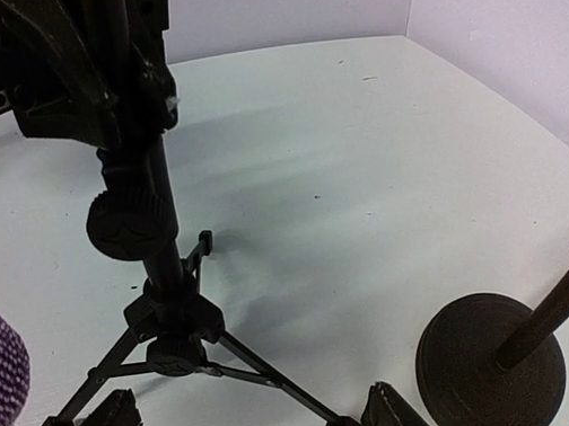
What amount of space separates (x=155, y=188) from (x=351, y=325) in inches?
6.80

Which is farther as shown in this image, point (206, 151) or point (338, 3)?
point (338, 3)

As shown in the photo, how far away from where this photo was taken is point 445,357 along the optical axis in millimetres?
212

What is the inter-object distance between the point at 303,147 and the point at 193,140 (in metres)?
0.11

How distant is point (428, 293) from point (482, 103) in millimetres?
348

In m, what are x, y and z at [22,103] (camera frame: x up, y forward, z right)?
(0.040, 0.114, -0.094)

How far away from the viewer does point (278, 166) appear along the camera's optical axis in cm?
35.8

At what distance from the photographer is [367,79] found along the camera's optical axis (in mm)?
503

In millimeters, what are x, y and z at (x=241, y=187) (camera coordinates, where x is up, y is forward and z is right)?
(22, 335, -38)

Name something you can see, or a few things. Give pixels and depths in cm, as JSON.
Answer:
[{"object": "round-based empty stand", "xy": [490, 370], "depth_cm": 20.1}, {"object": "table", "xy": [350, 144], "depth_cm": 38.7}]

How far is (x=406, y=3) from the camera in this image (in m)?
0.64

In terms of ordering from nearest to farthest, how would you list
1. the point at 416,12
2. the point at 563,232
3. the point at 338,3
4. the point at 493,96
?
1. the point at 563,232
2. the point at 493,96
3. the point at 338,3
4. the point at 416,12

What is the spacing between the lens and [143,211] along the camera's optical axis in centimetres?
11.4

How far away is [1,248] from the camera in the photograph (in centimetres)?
27.1

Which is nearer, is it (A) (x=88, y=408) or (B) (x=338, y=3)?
(A) (x=88, y=408)

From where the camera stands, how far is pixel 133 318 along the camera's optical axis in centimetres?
15.8

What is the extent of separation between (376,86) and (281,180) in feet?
0.78

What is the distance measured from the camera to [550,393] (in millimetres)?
188
